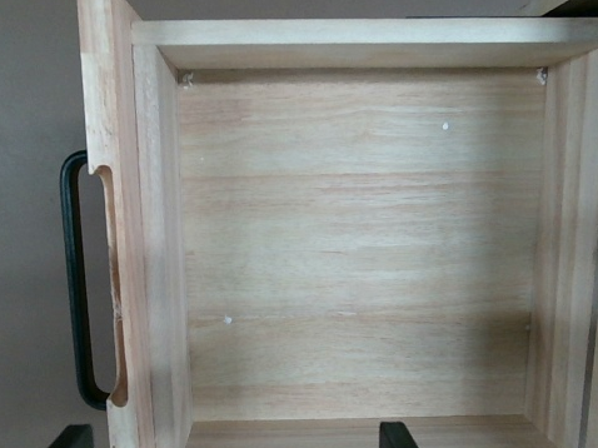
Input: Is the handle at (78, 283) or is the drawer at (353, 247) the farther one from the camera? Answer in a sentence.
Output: As for the handle at (78, 283) and the drawer at (353, 247), the farther away is the drawer.
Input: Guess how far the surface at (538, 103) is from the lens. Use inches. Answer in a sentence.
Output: Along the camera's viewing axis, the surface at (538, 103) is 14.0 inches out.
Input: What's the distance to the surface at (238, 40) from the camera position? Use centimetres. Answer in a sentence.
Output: Along the camera's viewing axis, the surface at (238, 40) is 27.4 centimetres out.
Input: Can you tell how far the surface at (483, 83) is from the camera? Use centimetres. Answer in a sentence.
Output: The z-distance from the camera to the surface at (483, 83) is 35.2 centimetres.
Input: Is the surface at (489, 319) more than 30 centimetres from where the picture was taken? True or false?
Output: true
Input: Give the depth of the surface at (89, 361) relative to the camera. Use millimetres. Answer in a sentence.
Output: The camera sees the surface at (89, 361) at a depth of 305 millimetres.
